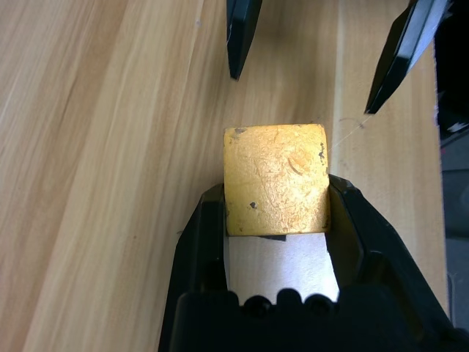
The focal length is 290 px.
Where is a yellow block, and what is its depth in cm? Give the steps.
Location: (275, 164)
Opposite edges: (274, 125), (278, 234)
Apparent size = sqrt((278 - 274)**2 + (234 - 125)**2) = 109 px
True size ~ 4.1 cm
Distance = focal length * true size / apparent size = 290 * 4.1 / 109 = 10.9 cm
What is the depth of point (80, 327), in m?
0.223
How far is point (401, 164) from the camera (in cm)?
24.6
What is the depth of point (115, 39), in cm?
29.2
